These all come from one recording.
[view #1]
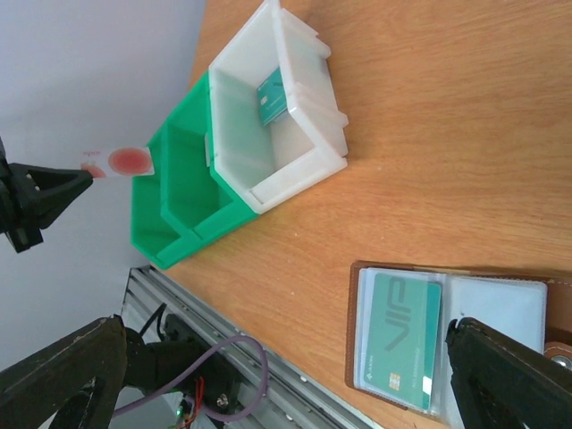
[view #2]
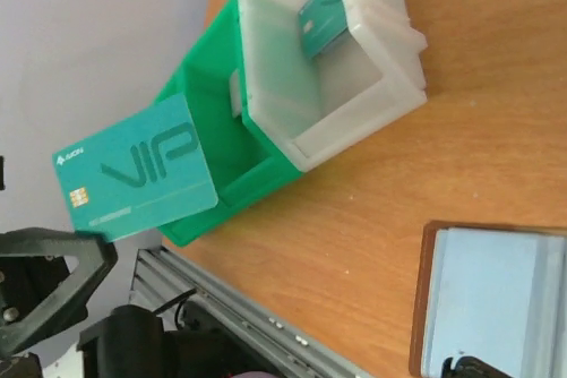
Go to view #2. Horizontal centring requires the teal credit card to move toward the right.
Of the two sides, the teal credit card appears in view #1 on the right.
